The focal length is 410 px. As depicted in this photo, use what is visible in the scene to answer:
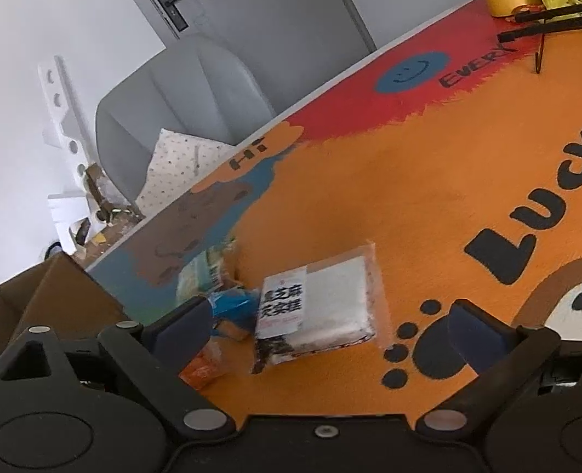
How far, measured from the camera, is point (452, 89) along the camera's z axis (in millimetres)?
349

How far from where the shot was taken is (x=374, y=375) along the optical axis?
197 millimetres

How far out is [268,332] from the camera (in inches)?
8.51

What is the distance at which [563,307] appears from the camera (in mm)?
159

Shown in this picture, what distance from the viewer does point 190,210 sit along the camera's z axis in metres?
0.478

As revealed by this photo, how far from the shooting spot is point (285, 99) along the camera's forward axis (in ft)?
6.424

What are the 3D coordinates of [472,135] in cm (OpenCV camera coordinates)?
(13.8, -7.6, 28.5)

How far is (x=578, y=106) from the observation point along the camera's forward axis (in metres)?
0.236

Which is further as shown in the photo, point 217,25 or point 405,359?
point 217,25

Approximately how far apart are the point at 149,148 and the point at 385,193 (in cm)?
90.7

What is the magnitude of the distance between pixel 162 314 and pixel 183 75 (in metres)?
0.859

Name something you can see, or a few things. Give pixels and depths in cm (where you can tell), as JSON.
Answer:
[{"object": "clear white-label packet", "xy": [326, 308]}, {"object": "blue packet", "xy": [233, 306], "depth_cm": 24.1}]

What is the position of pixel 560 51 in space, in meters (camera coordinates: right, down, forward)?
(0.249, -0.169, 0.293)

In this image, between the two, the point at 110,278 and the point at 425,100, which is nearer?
the point at 425,100

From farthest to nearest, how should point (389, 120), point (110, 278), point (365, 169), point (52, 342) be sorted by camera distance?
point (110, 278), point (389, 120), point (365, 169), point (52, 342)

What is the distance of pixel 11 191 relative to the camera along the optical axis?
1762mm

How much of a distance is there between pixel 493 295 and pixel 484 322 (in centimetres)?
10.3

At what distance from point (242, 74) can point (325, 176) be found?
71.4 centimetres
